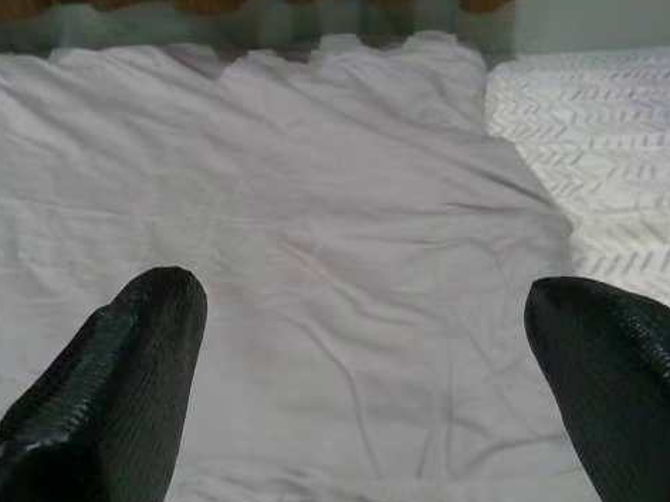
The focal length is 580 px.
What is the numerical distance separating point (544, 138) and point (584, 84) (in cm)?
18.4

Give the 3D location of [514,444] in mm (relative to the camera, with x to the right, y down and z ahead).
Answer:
(109, 117, 348)

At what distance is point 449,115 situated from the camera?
2.373 feet

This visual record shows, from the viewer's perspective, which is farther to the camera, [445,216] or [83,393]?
[445,216]

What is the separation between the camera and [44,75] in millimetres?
922

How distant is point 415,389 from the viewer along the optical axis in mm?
394

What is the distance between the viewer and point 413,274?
0.49m

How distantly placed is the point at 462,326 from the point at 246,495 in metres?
0.21

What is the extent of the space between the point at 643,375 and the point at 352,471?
0.938 ft

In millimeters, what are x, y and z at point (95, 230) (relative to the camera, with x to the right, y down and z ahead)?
(-245, -21, 589)

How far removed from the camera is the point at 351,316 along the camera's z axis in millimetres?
458

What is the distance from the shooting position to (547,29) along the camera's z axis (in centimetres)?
95.0

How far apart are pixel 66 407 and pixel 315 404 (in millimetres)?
335

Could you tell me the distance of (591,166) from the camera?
0.66m

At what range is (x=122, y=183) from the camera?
0.67m

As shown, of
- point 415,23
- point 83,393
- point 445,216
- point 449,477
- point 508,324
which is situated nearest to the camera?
point 83,393

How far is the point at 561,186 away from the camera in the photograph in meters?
0.63

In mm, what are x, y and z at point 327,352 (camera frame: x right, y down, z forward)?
(-6, 75, 427)

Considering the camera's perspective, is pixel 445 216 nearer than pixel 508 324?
No

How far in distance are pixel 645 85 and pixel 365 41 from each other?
41.7 cm

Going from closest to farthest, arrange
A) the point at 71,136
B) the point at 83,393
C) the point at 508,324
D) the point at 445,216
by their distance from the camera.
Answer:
1. the point at 83,393
2. the point at 508,324
3. the point at 445,216
4. the point at 71,136

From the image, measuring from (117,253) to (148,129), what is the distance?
0.28 metres

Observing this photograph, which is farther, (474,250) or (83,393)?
(474,250)
